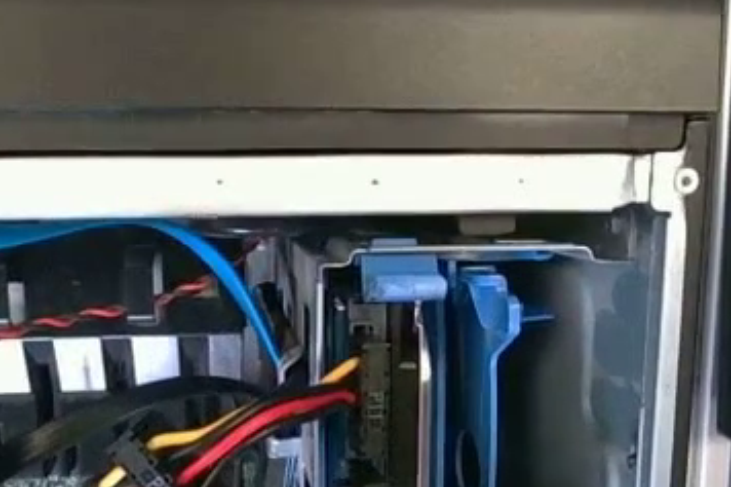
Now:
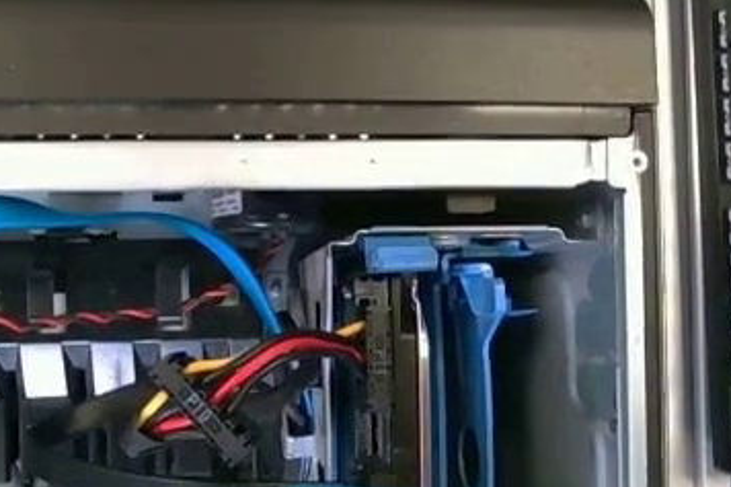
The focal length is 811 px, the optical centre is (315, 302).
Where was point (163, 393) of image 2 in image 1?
[121, 470]
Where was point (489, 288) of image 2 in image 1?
[502, 306]
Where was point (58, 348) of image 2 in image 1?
[18, 344]
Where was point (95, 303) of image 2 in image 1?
[56, 295]
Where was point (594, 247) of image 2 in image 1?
[625, 265]
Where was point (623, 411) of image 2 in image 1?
[645, 445]
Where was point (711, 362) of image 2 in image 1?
[724, 324]
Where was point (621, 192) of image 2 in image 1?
[664, 215]
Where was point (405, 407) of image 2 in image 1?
[402, 443]
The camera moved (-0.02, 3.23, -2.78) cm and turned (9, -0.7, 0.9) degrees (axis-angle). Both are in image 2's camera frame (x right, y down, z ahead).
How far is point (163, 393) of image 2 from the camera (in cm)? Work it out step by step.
Match in image 1: (121, 470)
Lens distortion: small
With the camera's turn undone = (121, 470) rotated by (-9, 0.7, -0.9) degrees = (126, 611)
Parallax in y = 611 - 393 = 218 px
Pixels from centre = 611 - 302 = 309 px
Depth = (focal length · move down - pixels from centre · move ahead) / parallax = (811 · 3.23 - 309 · (-2.78)) / 218 = (2619.53 - (-859.02)) / 218 = 3478.55 / 218 = 16.0 cm
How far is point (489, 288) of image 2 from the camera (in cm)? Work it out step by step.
Match in image 1: (502, 306)
Lens distortion: small
With the camera's turn undone = (502, 306) rotated by (-9, 0.7, -0.9) degrees = (516, 432)
Parallax in y = 432 - 288 = 144 px
Pixels from centre = 432 - 302 = 130 px
Depth = (focal length · move down - pixels from centre · move ahead) / parallax = (811 · 3.23 - 130 · (-2.78)) / 144 = (2619.53 - (-361.4)) / 144 = 2980.93 / 144 = 20.7 cm
